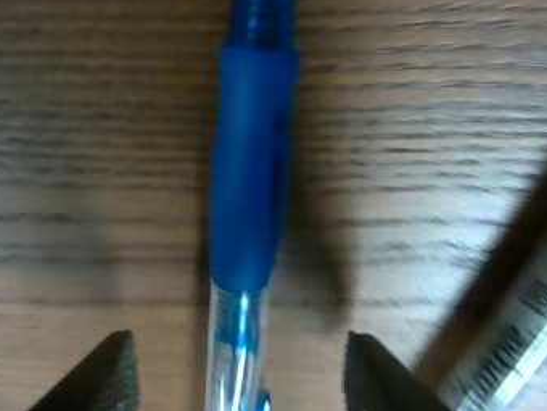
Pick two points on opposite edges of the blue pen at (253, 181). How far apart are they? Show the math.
True size ≈ 1.2 cm
Endpoints: (210, 179), (287, 184)
Apparent size = √((287 - 210)² + (184 - 179)²) = 77 px
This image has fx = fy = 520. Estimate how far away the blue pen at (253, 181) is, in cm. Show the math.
Depth = focal length · true size / apparent size = 520 · 1.2 / 77 = 8.1 cm
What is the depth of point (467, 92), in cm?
8.0
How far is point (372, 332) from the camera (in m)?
0.103
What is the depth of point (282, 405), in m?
0.114
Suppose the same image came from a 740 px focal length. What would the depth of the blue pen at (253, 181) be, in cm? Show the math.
Depth = focal length · true size / apparent size = 740 · 1.2 / 77 = 11.5 cm
